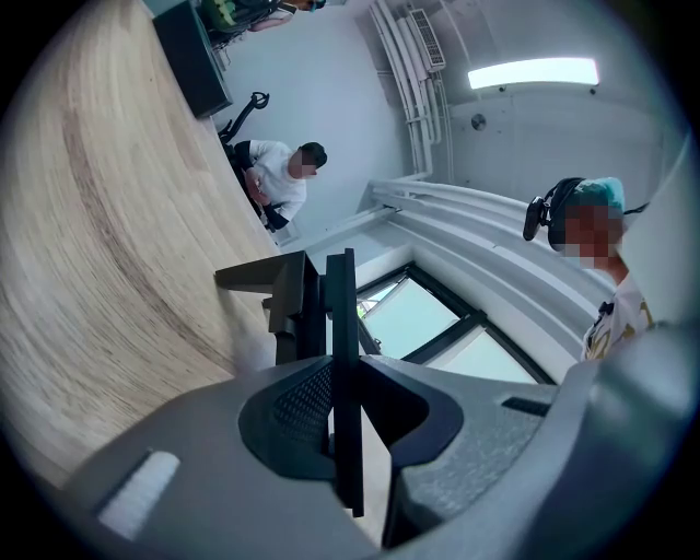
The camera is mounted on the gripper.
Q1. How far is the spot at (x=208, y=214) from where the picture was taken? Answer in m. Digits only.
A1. 0.15

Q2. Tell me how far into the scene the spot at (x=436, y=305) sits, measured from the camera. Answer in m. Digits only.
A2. 1.46

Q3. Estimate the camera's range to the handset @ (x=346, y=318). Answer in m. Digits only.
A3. 0.11

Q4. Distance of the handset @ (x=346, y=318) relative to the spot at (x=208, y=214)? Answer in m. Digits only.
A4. 0.19

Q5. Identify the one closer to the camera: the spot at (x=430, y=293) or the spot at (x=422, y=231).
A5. spot at (x=430, y=293)

